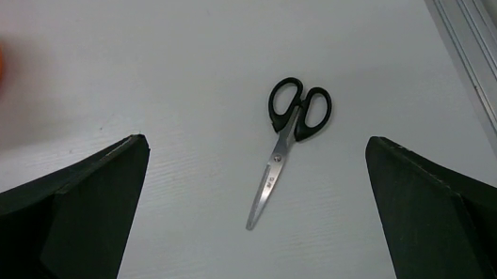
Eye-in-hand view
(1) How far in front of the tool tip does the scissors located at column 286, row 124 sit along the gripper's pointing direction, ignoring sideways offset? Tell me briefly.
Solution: Looks like 13.9 centimeters.
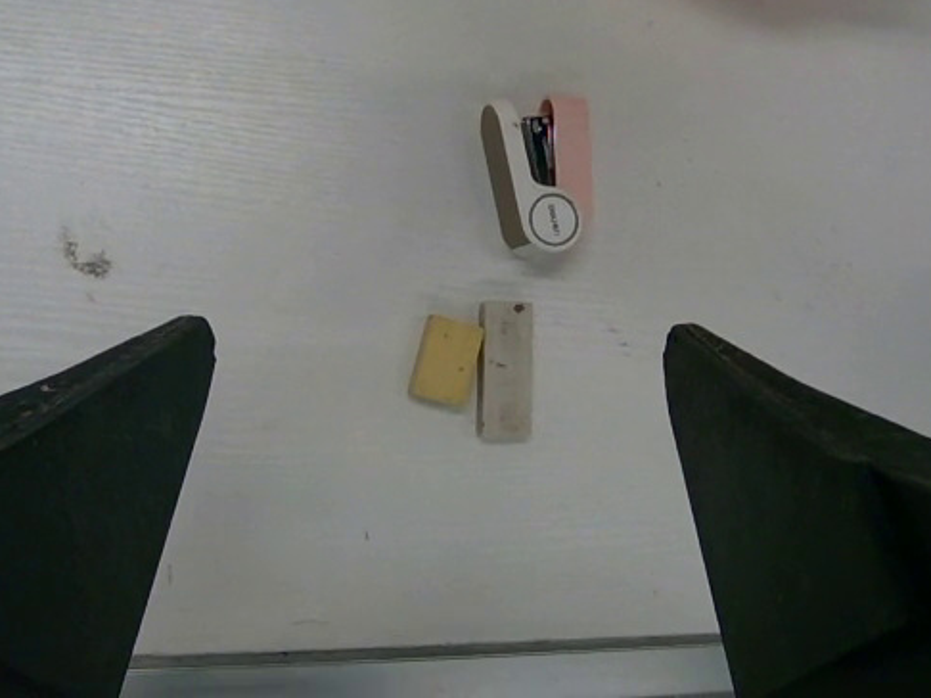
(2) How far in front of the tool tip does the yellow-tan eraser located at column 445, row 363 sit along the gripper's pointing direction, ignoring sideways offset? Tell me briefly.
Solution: Looks like 6.8 centimeters.
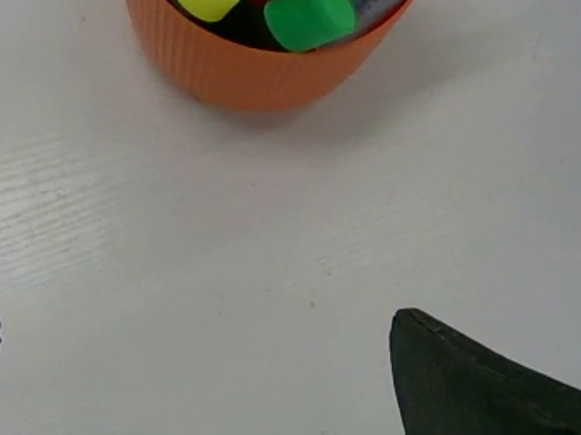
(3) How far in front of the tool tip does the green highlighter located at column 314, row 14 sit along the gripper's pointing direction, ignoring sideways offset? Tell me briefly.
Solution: Looks like 15.4 centimeters.
